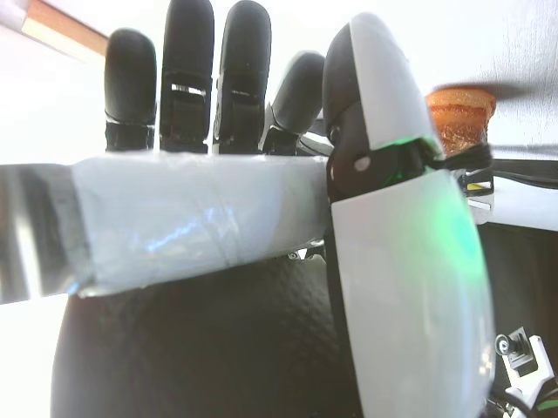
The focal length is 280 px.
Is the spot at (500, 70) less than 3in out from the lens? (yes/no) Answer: no
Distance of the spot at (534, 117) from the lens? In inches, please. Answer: 6.5in
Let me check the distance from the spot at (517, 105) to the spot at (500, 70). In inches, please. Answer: 1.5in
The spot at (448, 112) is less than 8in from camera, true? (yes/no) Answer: yes
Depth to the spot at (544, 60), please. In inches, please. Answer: 4.7in
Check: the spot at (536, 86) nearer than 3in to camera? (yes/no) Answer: no
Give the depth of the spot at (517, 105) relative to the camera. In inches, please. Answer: 6.2in
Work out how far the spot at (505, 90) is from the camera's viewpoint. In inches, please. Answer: 5.8in
